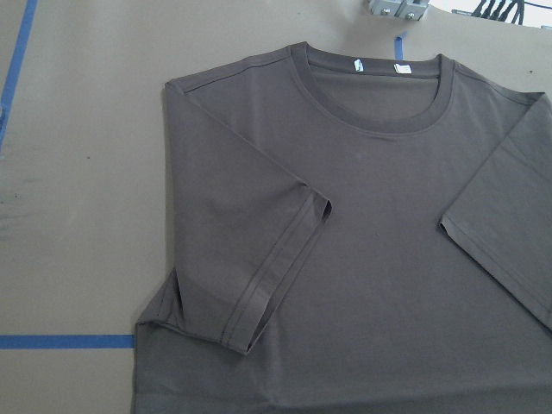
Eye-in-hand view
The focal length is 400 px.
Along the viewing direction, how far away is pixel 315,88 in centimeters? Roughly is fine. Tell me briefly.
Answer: The photo places pixel 315,88 at a depth of 43 cm.
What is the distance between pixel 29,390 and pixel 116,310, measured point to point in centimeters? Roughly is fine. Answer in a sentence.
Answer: Pixel 116,310 lies at a distance from pixel 29,390 of about 8 cm.
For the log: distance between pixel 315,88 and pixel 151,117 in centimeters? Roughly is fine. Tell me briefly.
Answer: The distance of pixel 315,88 from pixel 151,117 is about 17 cm.
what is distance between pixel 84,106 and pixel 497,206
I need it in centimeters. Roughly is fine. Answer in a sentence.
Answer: The real-world distance between pixel 84,106 and pixel 497,206 is approximately 43 cm.
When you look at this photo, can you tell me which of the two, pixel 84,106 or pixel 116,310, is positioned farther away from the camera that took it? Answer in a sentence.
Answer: Depth comparison of pixel 84,106 and pixel 116,310: the farther is pixel 84,106.
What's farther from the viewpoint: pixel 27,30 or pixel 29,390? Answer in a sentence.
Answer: Of pixel 27,30 and pixel 29,390, the camera is farther from pixel 27,30.
